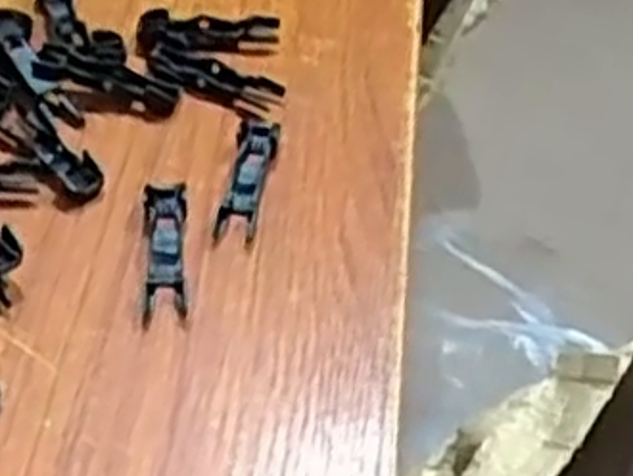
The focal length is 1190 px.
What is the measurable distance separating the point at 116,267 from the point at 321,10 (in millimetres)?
157

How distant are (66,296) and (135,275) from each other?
0.023 meters

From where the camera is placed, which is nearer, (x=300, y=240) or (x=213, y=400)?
(x=213, y=400)

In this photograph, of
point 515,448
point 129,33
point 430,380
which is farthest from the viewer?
point 430,380

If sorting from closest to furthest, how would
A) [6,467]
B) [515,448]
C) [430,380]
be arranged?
[6,467] → [515,448] → [430,380]

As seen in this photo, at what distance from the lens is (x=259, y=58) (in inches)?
17.89

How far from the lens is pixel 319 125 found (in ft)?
1.423

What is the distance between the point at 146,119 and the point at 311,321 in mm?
112

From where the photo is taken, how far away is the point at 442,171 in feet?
4.158

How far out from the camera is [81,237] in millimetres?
394

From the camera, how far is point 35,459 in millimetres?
331

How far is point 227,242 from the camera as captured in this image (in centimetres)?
39.0

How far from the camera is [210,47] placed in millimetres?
455

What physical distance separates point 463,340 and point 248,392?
0.579 meters

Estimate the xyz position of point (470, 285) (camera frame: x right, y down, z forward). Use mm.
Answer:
(120, 36, 943)

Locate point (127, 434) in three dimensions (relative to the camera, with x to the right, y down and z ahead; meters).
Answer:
(-0.054, 0.056, 0.338)

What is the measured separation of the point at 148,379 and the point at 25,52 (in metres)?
0.152

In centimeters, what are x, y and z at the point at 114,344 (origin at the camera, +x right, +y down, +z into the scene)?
(-6.2, 3.2, 36.1)

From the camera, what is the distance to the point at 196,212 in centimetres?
39.6

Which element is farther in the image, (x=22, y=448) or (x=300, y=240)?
(x=300, y=240)

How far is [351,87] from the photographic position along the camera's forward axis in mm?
447

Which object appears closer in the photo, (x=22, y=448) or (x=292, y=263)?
(x=22, y=448)

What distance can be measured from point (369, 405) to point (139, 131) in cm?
14.4
